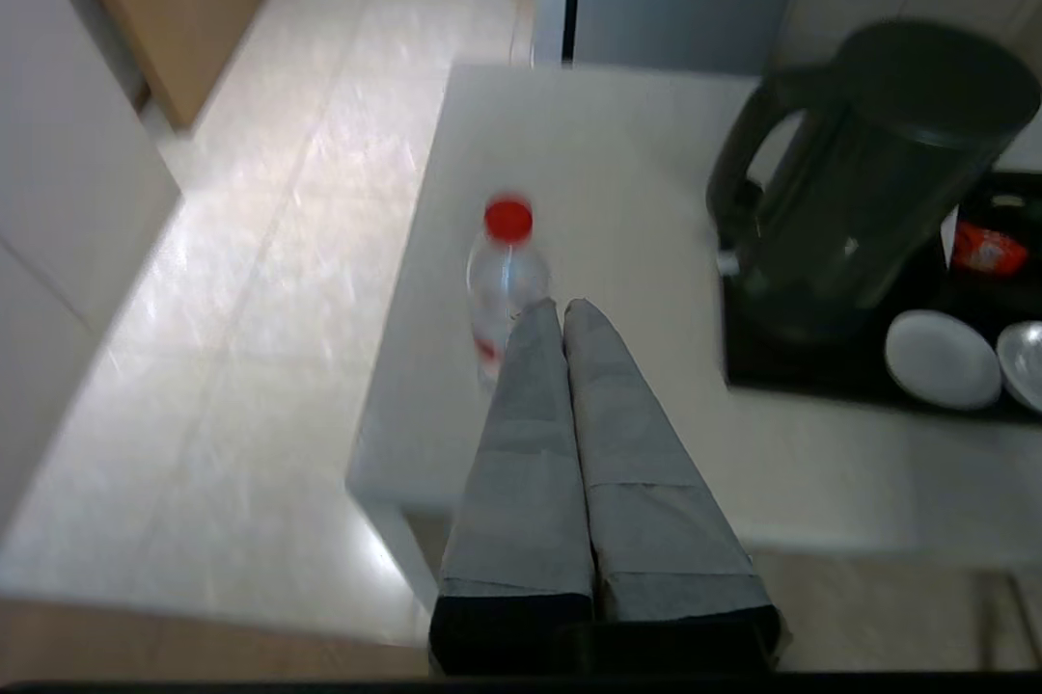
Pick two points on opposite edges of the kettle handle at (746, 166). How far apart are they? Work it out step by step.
Physical size ≈ 13.1 cm
Edge pixels: (715, 223), (802, 68)
Apparent size = √((802 − 715)² + (223 − 68)²) = 178 px
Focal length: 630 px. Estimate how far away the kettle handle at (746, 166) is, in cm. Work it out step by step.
Distance = focal length × physical size ÷ apparent size = 630 × 13.1 ÷ 178 = 46.4 cm
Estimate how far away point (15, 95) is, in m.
1.27
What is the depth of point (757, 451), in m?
0.55
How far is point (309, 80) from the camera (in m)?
2.13
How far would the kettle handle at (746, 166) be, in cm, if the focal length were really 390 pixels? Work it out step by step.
Distance = focal length × physical size ÷ apparent size = 390 × 13.1 ÷ 178 = 28.7 cm
